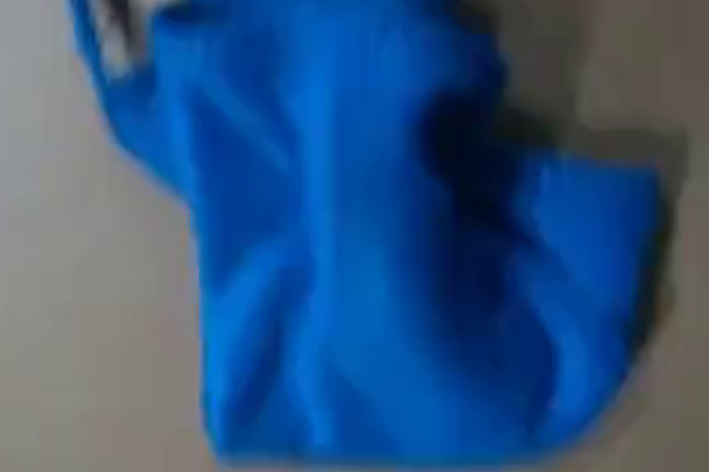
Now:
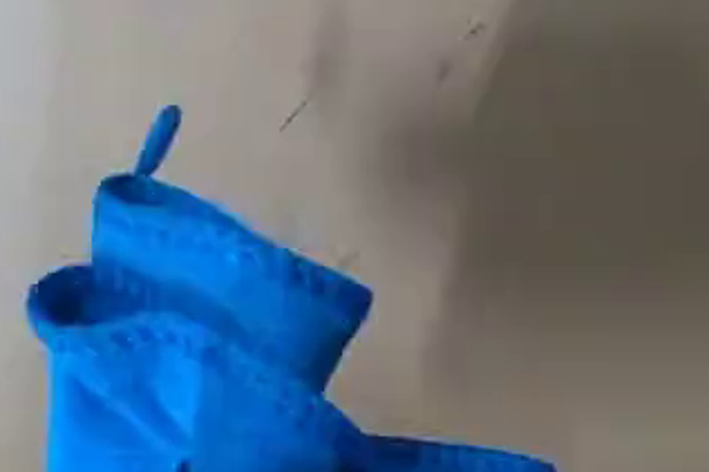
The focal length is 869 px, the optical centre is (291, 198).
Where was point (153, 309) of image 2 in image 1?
moved
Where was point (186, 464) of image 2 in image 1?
moved
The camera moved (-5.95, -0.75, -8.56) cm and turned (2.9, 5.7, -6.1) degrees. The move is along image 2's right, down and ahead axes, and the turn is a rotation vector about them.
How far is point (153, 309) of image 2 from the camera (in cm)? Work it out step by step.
Match in image 1: it moved, so can't triangulate
Depth by eye ≈ 15.0 cm
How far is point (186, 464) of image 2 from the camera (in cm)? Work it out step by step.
Match in image 1: it moved, so can't triangulate
Depth by eye ≈ 13.2 cm
